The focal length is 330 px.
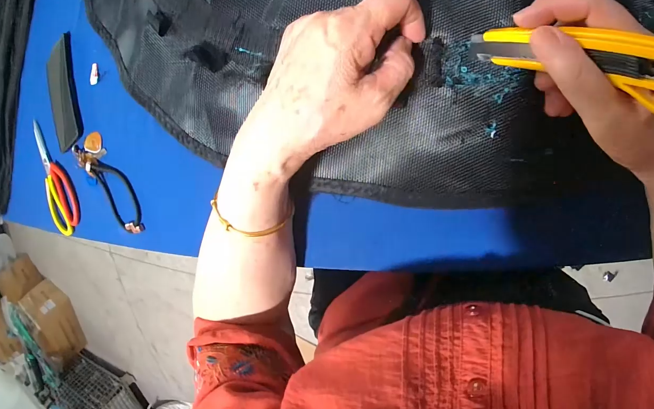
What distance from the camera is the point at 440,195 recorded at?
24.8 centimetres

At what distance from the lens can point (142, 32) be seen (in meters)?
0.261

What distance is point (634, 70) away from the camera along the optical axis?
0.090 metres

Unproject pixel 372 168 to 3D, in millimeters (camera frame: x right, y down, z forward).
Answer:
(36, -29, 255)

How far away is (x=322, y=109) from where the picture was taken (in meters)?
0.178

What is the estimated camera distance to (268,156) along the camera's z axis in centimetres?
19.7

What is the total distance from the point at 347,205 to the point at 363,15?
6.33 inches

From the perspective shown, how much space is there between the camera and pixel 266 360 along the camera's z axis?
9.89 inches

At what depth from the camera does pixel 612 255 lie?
235 millimetres

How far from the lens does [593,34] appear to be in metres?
0.103

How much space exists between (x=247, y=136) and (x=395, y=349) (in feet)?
0.571

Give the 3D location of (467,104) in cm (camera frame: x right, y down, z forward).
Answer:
(10.2, -7.4, 21.5)

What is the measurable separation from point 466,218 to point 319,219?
5.06 inches

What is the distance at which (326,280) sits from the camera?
0.463m

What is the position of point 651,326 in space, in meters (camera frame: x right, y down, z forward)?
(0.291, 0.124, 0.172)
